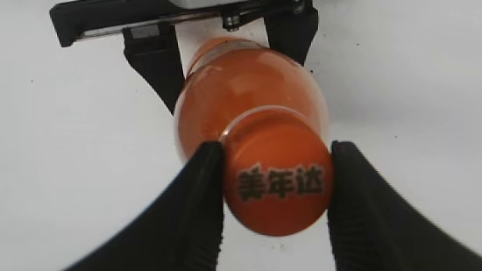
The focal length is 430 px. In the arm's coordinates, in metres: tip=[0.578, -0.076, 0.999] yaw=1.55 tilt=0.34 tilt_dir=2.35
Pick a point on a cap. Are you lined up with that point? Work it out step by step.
Cap: at (278, 177)
Going straight down, the gripper lands at: (278, 177)
Gap right in the image: about -0.003 m
Gap up in the image: about 0.005 m
Image right, in the arm's axes = (cos(yaw), sin(yaw)) = (cos(1.55), sin(1.55)) = (0.021, 1.000)
Image up, in the arm's axes = (-sin(yaw), cos(yaw)) = (-1.000, 0.021)
Move = gap right * image right + gap up * image up = -0.003 * (0.021, 1.000) + 0.005 * (-1.000, 0.021) = (-0.005, -0.003) m
New position = tip + move = (0.578, -0.076) + (-0.005, -0.003) = (0.573, -0.079) m
Distance to move = sqrt((-0.005)^2 + (-0.003)^2) = 0.006 m
Lined up (within 0.02 m)? 0.006 < 0.02, so yes
